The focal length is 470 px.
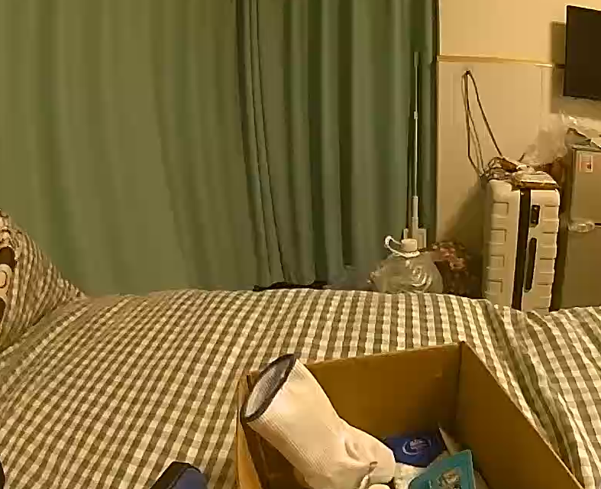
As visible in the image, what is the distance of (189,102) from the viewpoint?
1756mm

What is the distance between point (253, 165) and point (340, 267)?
26.33 inches

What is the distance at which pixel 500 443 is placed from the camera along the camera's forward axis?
0.289 meters

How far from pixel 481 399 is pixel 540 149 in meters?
1.852

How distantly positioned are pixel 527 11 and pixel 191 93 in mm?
1451

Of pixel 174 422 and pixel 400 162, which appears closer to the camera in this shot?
pixel 174 422

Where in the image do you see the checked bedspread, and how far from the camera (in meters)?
(101, 386), 0.529 meters

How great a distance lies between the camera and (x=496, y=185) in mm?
1640

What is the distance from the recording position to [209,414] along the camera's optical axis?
1.526 ft

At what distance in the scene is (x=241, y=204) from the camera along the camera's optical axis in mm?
2284

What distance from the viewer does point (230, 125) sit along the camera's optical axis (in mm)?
2154

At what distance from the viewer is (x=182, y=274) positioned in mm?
1719

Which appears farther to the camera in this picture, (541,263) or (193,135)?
(193,135)

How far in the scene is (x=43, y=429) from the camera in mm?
462

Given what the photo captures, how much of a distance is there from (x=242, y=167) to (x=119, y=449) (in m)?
1.963

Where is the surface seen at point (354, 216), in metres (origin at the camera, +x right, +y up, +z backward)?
(0.256, 0.134, -2.254)

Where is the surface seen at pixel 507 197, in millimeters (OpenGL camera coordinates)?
(738, 190, -1596)

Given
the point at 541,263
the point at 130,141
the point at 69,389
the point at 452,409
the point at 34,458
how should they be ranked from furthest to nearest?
the point at 541,263 > the point at 130,141 > the point at 69,389 > the point at 34,458 > the point at 452,409
